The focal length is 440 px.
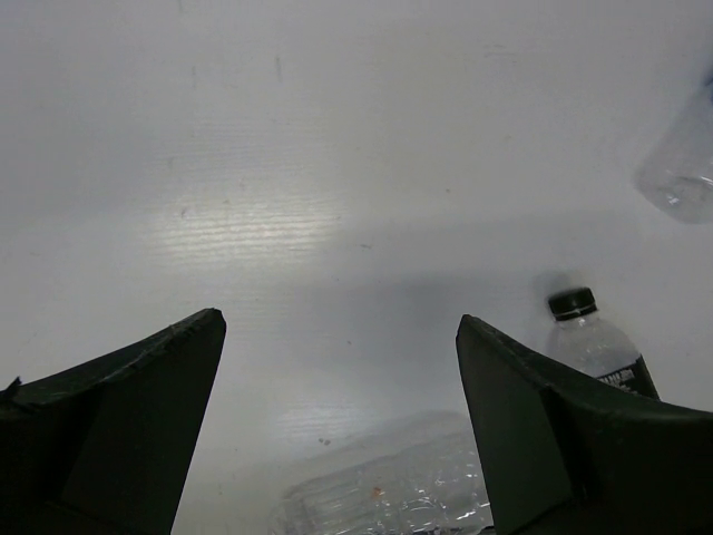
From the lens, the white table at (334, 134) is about 332 mm away.
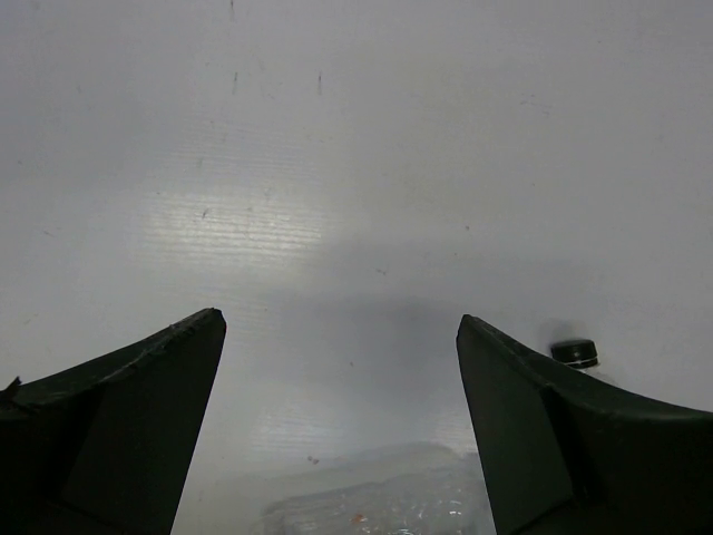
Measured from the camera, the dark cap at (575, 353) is 331 mm away.
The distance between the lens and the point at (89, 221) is 325 mm.
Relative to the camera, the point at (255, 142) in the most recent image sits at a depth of 331 mm.
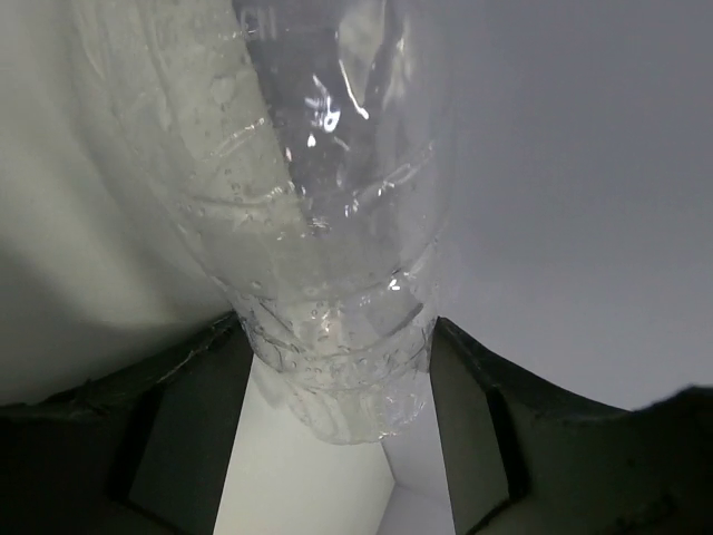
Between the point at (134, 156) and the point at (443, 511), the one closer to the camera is the point at (134, 156).
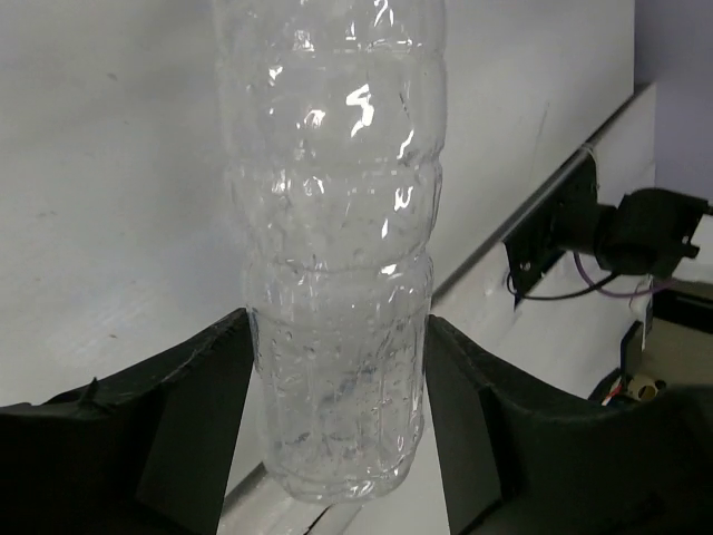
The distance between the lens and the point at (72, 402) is 70 mm.
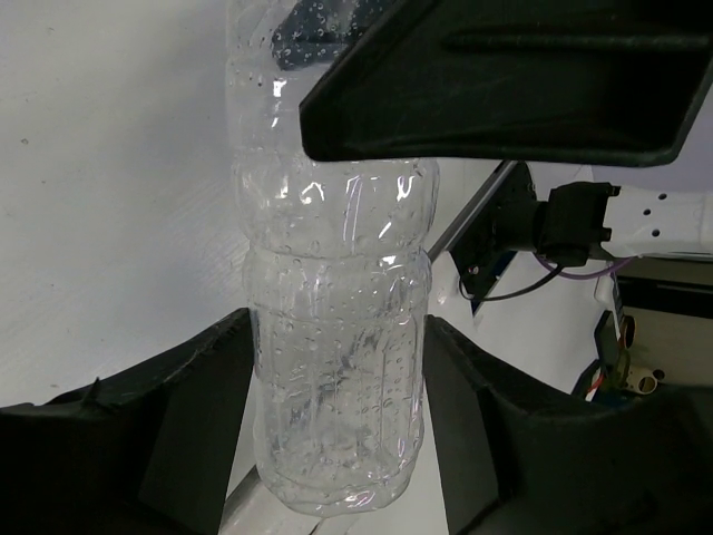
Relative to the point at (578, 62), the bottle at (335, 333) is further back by 63 mm.
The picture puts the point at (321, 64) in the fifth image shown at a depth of 134 mm.
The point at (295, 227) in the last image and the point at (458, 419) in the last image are 81 mm apart.
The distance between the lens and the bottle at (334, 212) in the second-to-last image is 134 mm.
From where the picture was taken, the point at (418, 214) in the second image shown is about 343 mm away.
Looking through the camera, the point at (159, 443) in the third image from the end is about 81 mm away.
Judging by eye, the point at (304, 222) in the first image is 336 mm from the camera.
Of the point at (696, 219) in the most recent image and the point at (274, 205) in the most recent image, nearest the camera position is the point at (274, 205) in the most recent image.
